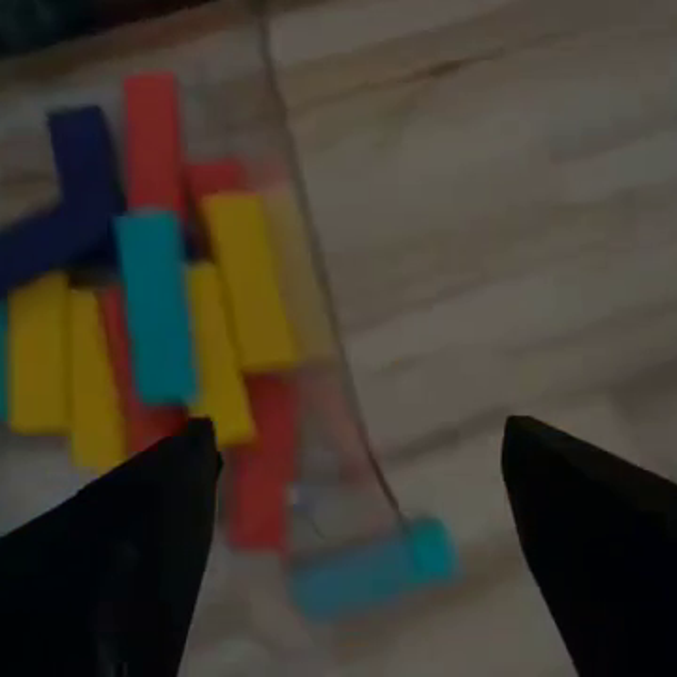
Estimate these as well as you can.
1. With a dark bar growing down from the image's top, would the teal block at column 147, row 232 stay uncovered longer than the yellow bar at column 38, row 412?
No
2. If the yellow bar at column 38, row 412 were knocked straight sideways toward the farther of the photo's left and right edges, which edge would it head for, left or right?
Right
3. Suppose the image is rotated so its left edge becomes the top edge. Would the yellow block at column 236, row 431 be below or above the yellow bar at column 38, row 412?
Below
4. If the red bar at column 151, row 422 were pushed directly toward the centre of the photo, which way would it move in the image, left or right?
Right
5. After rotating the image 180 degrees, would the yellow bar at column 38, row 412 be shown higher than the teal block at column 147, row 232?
Yes
